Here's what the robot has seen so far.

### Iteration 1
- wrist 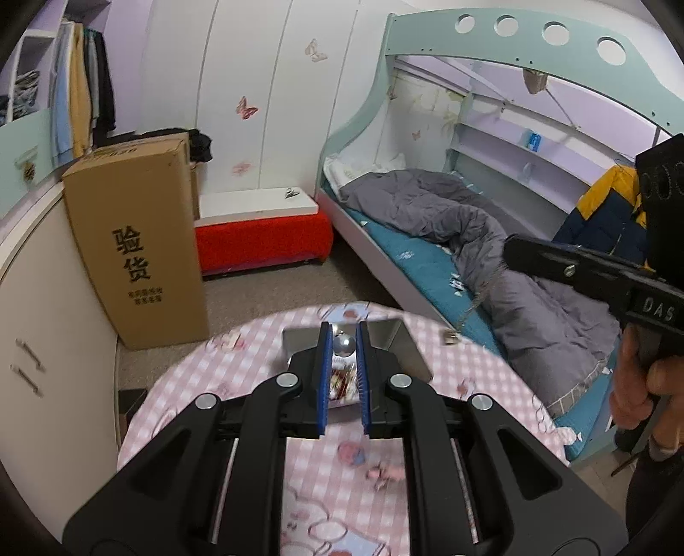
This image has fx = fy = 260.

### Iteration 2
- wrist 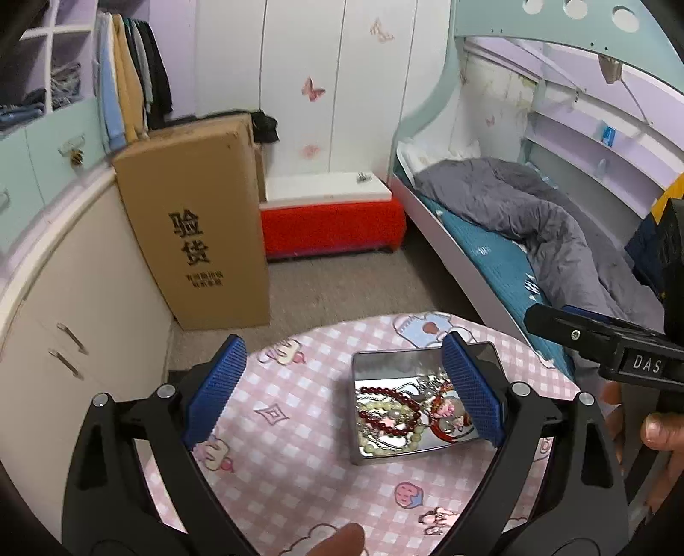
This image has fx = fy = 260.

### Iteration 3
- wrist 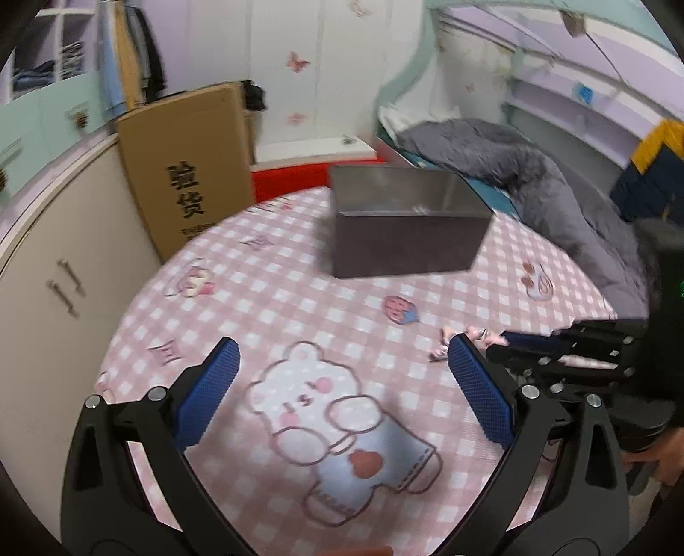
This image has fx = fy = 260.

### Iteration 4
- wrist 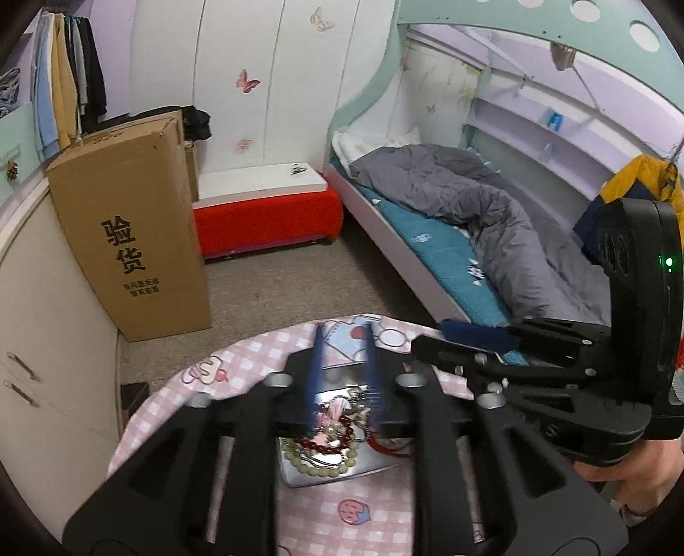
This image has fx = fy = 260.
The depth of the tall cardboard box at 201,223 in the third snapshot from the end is 0.749 m.
